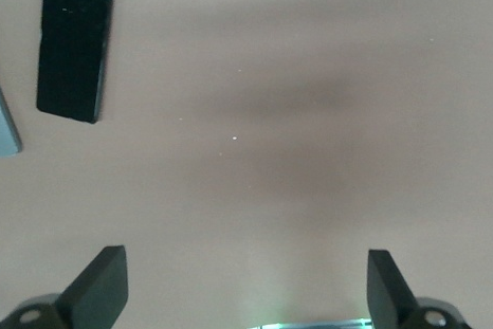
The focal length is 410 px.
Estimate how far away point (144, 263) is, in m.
0.589
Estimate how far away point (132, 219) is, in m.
0.557
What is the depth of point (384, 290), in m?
0.123
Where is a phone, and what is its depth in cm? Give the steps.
Position in the image: (77, 12)
Endpoints: (41, 46), (105, 54)
Span in the image = √((105 - 41)² + (54 - 46)²) = 64 px
Real span ≈ 7.1 cm
Distance = focal length · real span / span in the image = 410 · 7.1 / 64 = 45.5 cm
